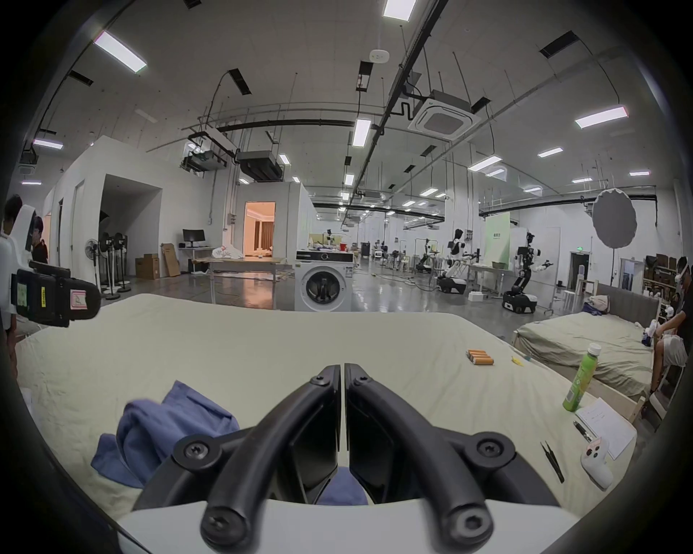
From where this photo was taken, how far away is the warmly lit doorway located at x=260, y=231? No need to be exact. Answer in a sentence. The warmly lit doorway located at x=260, y=231 sits 6.9 m from the camera.
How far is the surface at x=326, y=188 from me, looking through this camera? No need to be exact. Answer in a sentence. The camera sees the surface at x=326, y=188 at a depth of 8.7 m.
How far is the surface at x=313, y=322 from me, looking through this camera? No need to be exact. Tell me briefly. The surface at x=313, y=322 is at a depth of 0.9 m.
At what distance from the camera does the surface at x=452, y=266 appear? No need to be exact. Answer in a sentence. The surface at x=452, y=266 lies at roughly 4.5 m from the camera.
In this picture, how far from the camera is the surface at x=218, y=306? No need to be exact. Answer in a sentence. The surface at x=218, y=306 lies at roughly 0.9 m from the camera.
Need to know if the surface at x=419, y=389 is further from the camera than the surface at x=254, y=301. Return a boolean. False
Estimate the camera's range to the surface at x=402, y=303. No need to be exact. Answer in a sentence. From the lens, the surface at x=402, y=303 is about 3.5 m away.
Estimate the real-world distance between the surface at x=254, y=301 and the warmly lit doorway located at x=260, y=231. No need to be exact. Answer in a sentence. Going straight from the surface at x=254, y=301 to the warmly lit doorway located at x=260, y=231 covers 4.7 m.
